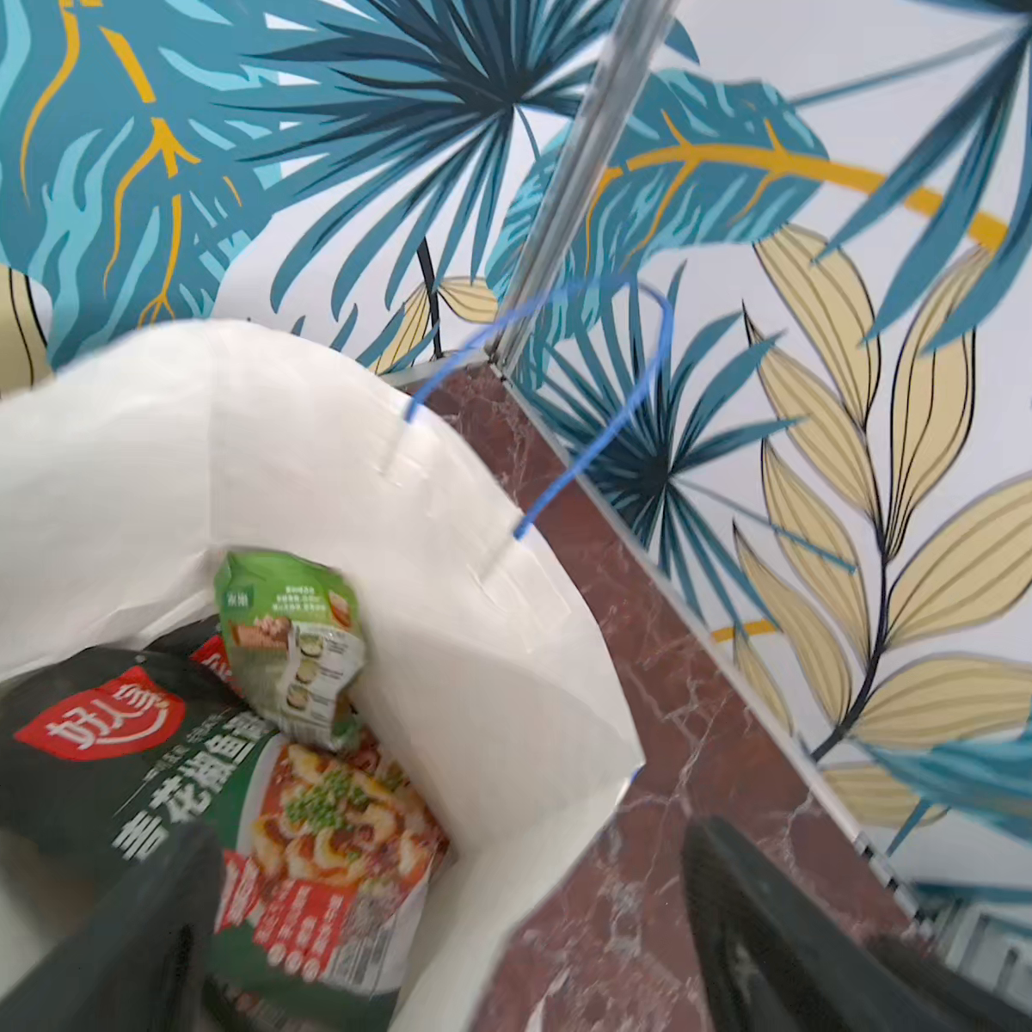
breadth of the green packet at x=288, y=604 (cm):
9
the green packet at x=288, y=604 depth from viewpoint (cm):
38
